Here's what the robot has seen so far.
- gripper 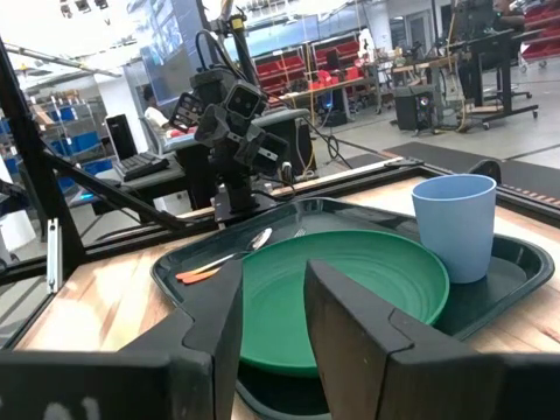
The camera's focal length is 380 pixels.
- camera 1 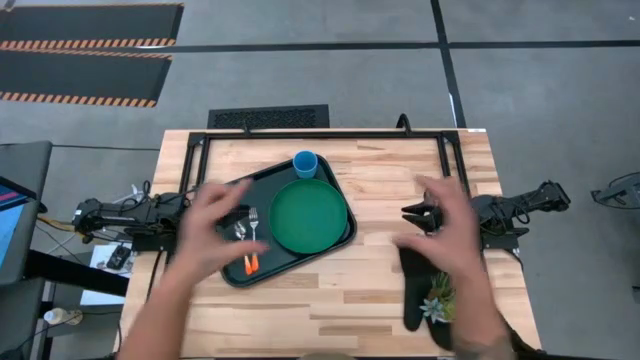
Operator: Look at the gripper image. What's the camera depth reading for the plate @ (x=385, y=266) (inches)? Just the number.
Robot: 16.9
